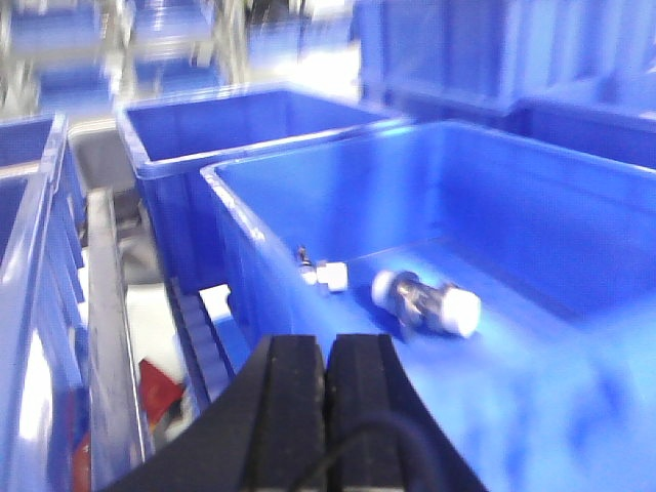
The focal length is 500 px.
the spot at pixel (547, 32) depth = 69.6 cm
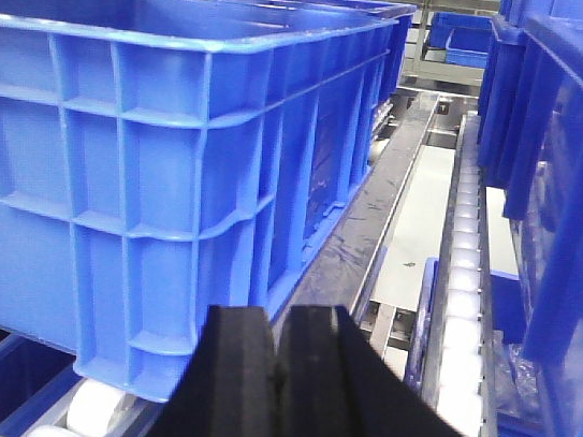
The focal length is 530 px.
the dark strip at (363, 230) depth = 43.7 cm
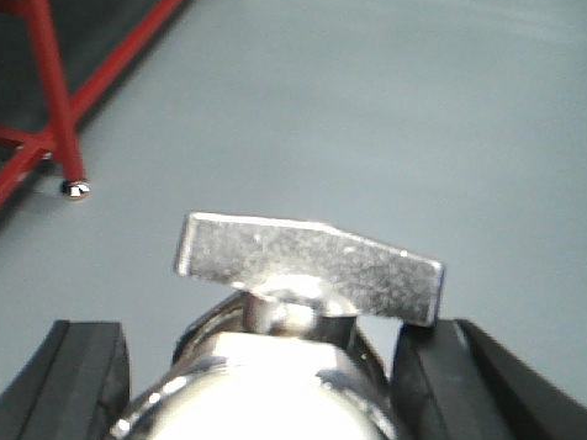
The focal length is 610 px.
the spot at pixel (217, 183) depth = 170.4 cm
